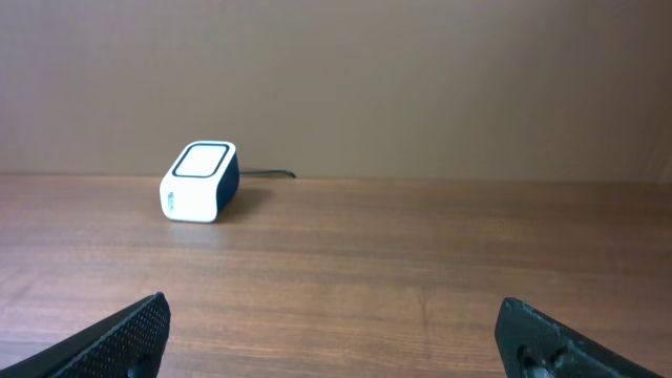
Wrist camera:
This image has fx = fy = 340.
Q: How far away does the point at column 66, row 142 sit from the point where this was shot?
1: 0.653 metres
2: 0.396 metres
3: 0.145 metres
4: 0.240 metres
A: 1: 0.653 metres
Q: quick q: the point at column 330, row 259 farther from cam than the point at column 485, row 84?
1: Yes
2: No
A: 2: No
Q: Does the point at column 204, row 313 lie beyond 0.8 metres of the camera?
1: Yes
2: No
A: 2: No
Q: How far from the camera would you say the point at column 637, row 75 is?
1: 0.344 metres
2: 0.230 metres
3: 0.515 metres
A: 3: 0.515 metres
Q: Checking: how far is the point at column 357, row 83 from my camera right now?
1: 1.795 metres
2: 0.557 metres
3: 0.310 metres
4: 0.999 metres
A: 2: 0.557 metres
Q: Tell me the distance from the camera to the point at column 96, row 75.
1: 2.372 metres
2: 4.762 metres
3: 0.589 metres
4: 1.182 metres
A: 3: 0.589 metres
